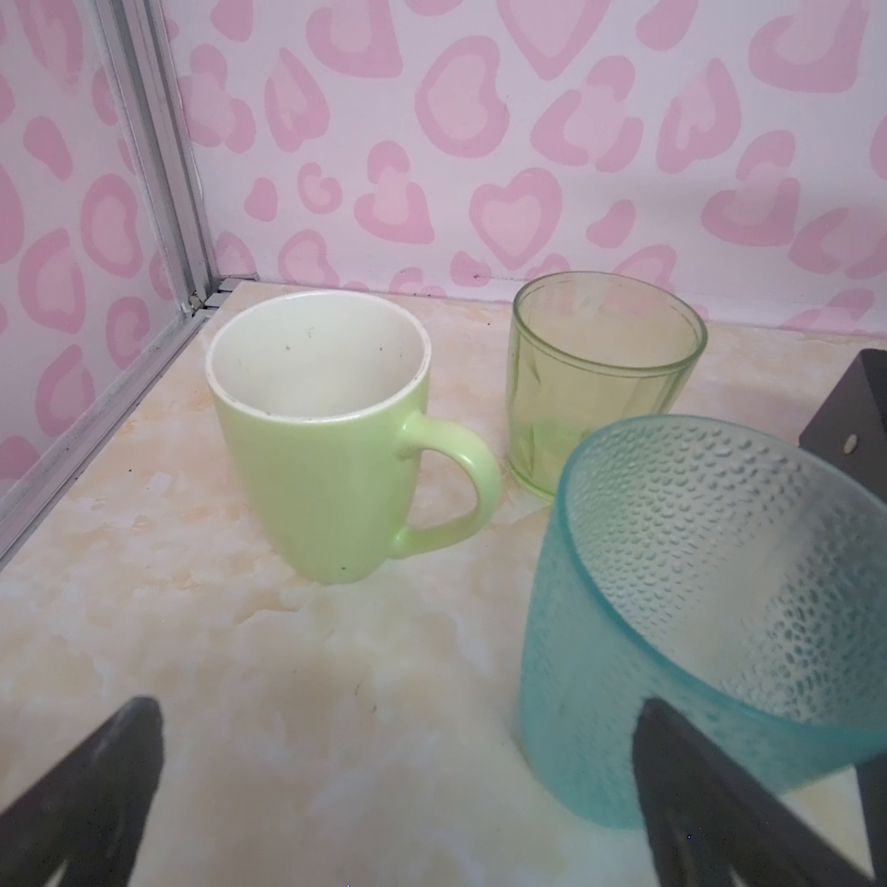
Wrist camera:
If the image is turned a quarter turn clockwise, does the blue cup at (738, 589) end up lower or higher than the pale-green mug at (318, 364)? lower
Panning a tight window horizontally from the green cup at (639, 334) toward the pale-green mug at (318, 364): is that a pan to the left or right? left
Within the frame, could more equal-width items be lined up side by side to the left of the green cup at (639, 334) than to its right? yes
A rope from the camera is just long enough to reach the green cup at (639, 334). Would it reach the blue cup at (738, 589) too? yes
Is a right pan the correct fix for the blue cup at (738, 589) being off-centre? yes
